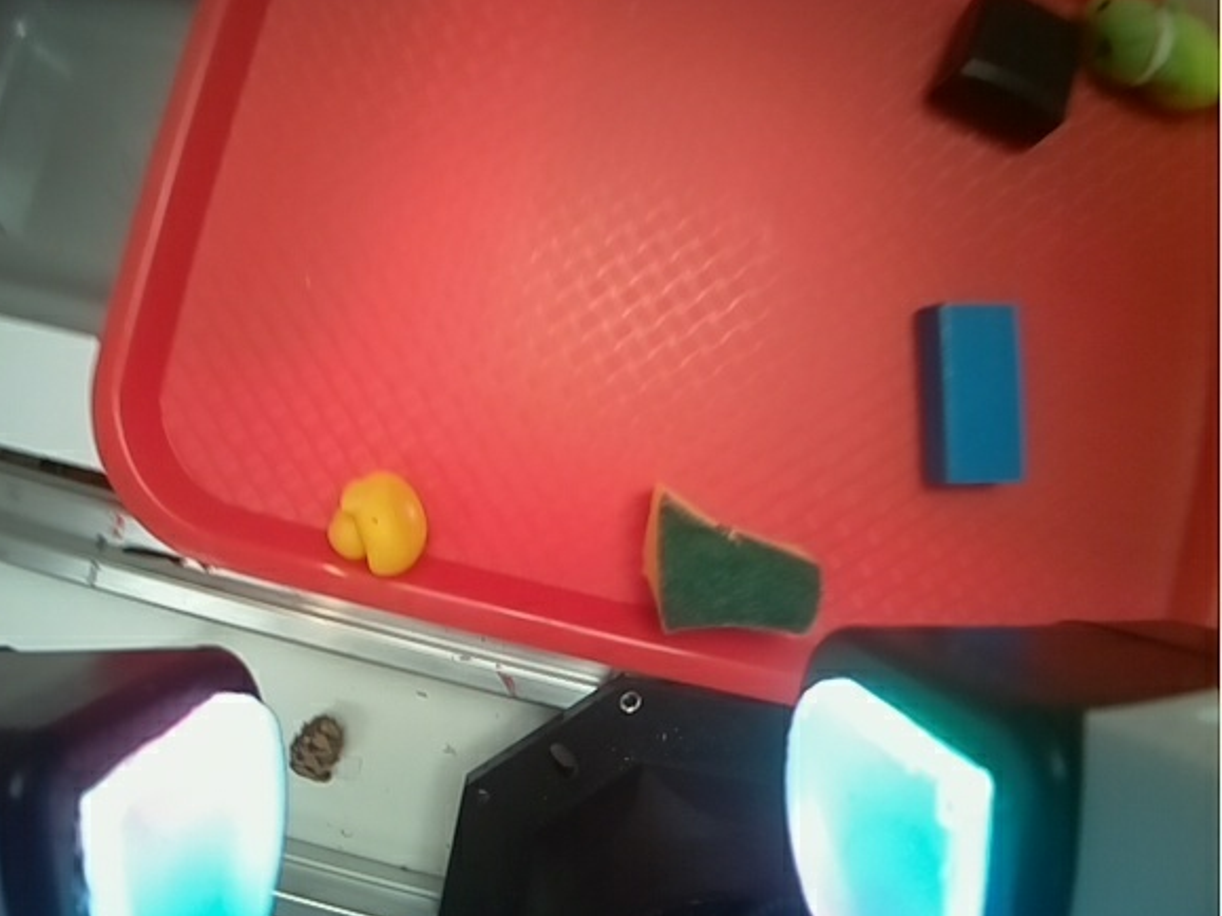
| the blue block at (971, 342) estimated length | 0.062 m |
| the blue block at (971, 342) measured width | 0.034 m |
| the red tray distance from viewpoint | 0.248 m |
